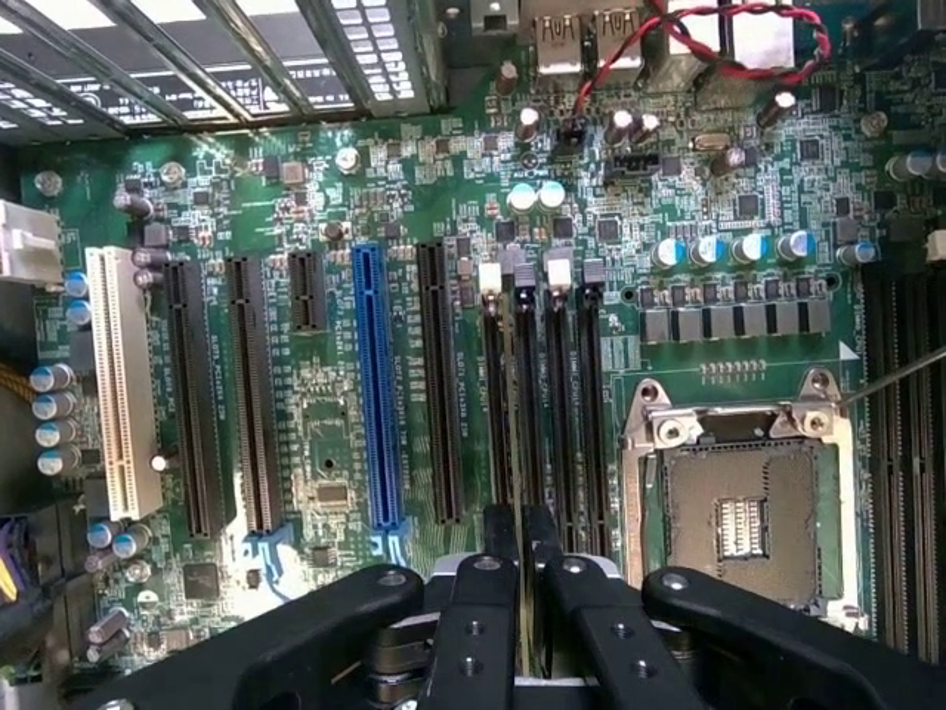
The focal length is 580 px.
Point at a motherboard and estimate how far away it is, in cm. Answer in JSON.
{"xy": [376, 329], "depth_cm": 18.3}
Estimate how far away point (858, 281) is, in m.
0.190
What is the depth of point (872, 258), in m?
0.181
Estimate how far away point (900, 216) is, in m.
0.188
